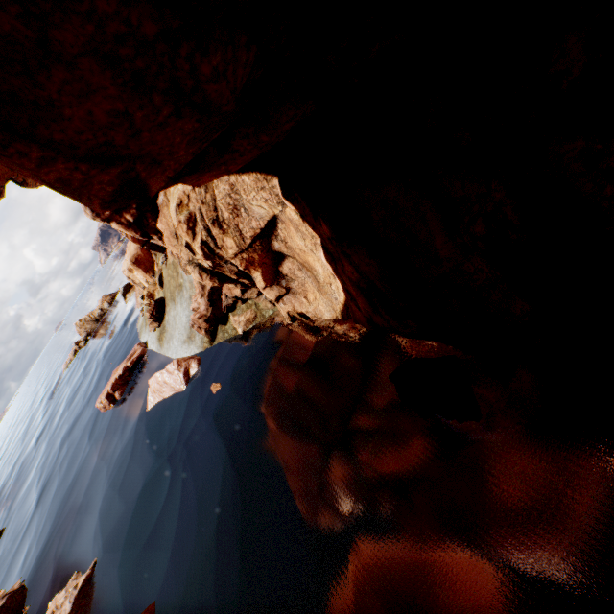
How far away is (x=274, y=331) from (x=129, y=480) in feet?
27.7

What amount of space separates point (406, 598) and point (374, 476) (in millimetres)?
1394

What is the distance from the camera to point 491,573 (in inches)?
132

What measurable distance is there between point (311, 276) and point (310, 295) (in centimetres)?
51

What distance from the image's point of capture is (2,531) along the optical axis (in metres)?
24.5

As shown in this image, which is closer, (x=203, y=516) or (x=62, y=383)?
(x=203, y=516)

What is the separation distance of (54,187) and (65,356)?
79872mm

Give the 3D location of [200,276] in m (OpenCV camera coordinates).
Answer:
(-2.86, -0.81, 8.20)

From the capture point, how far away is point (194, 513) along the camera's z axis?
303 inches

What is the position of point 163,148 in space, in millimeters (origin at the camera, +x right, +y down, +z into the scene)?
(-1424, -1577, 3049)

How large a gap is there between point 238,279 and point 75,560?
1307cm

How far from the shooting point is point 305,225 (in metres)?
6.04

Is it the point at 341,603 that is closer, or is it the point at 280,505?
the point at 341,603

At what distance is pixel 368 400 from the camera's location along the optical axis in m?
5.53

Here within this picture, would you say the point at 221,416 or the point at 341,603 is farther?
the point at 221,416

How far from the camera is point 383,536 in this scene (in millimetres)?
4297

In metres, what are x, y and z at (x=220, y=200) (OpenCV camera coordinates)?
(-1.89, -2.33, 6.70)

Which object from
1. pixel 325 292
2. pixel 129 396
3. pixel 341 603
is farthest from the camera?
pixel 129 396

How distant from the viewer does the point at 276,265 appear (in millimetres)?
7445

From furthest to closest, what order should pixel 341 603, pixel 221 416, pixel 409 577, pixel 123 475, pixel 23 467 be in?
pixel 23 467, pixel 123 475, pixel 221 416, pixel 341 603, pixel 409 577

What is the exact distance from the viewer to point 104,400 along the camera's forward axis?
18.1 meters

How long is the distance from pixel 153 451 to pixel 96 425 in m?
11.1

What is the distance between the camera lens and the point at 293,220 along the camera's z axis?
616 cm
